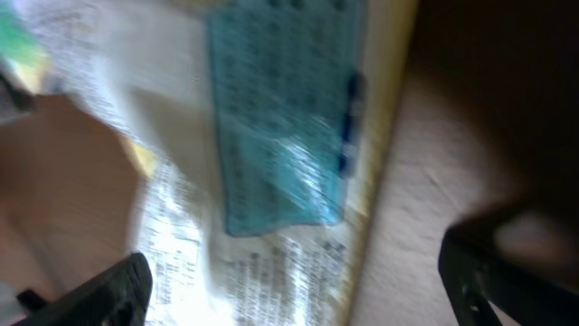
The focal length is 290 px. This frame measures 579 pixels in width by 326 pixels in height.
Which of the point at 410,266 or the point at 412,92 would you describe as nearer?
the point at 412,92

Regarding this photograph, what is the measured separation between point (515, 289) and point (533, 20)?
0.06 metres

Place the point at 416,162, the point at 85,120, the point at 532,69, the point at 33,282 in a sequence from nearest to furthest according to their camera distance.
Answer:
the point at 532,69 → the point at 416,162 → the point at 85,120 → the point at 33,282

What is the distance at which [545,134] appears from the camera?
0.07 meters

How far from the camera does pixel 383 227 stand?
0.10 m

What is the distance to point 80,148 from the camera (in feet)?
0.66

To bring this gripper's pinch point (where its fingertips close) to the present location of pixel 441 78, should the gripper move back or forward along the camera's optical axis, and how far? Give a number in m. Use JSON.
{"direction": "back", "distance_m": 0.018}

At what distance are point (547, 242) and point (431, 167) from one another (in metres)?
0.04

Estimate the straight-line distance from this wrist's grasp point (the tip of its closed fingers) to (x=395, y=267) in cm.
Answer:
4.1

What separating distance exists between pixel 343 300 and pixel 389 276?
0.03 meters

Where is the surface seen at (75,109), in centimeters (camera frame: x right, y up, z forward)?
(-13.5, 3.4, 18.6)

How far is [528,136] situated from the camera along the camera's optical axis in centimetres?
7.2

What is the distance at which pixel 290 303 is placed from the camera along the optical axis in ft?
0.40

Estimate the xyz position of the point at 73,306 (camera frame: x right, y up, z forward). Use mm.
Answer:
(-47, -32, 64)

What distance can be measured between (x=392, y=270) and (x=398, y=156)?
4.5 centimetres

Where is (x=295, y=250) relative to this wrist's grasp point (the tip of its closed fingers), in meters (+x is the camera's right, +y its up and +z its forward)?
(0.003, 0.002, 0.015)

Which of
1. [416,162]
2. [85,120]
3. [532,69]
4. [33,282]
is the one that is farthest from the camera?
[33,282]

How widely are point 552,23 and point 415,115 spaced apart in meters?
0.03

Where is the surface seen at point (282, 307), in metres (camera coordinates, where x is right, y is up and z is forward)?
(-0.002, -0.061, 0.122)

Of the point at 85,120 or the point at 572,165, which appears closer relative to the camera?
the point at 572,165

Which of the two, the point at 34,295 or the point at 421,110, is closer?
the point at 421,110

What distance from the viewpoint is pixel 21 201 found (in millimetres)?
331

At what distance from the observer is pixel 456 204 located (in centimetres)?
8.6

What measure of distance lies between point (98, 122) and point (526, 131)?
0.668ft

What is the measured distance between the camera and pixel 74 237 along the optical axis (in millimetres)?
283

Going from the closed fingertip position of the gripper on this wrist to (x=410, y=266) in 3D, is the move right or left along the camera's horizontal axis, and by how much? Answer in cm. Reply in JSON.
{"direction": "right", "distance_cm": 4.3}

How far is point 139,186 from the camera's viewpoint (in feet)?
0.59
